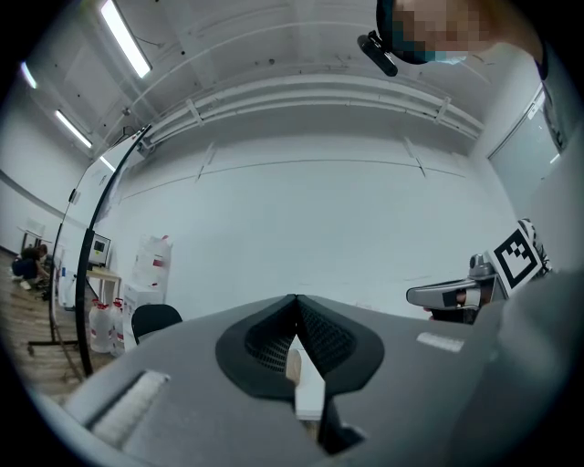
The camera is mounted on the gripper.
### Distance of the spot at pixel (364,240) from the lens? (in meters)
roughly 0.908m

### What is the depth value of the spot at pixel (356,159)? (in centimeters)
roughly 116.4cm

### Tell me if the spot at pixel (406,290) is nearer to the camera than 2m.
yes

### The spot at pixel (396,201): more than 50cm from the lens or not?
yes

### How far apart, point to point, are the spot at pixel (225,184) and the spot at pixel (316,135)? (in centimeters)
roughly 113.7cm

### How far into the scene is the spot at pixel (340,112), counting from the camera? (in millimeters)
roughly 1544mm

